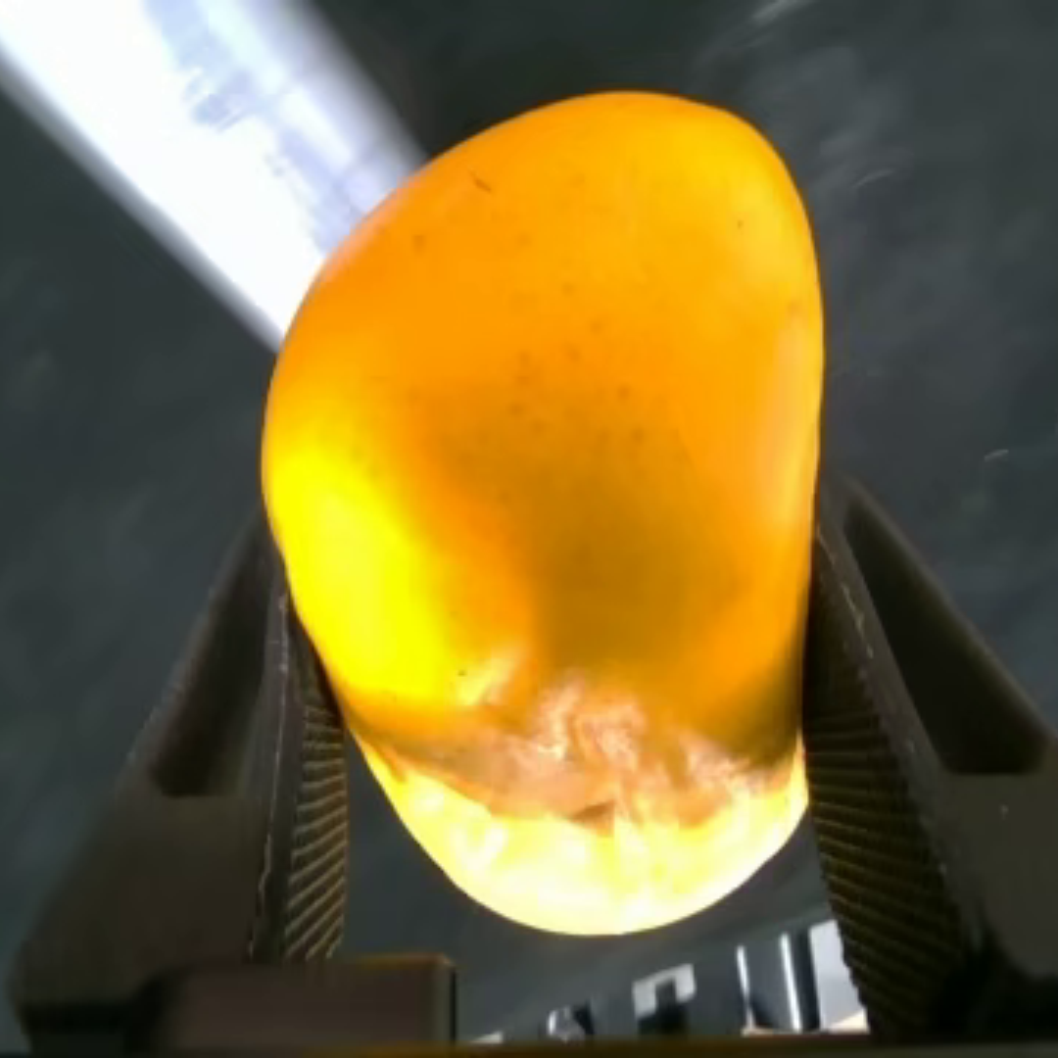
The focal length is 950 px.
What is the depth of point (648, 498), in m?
0.076
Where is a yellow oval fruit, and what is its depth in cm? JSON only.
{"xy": [539, 430], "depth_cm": 7.4}
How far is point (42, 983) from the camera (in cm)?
6.3
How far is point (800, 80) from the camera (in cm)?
20.0
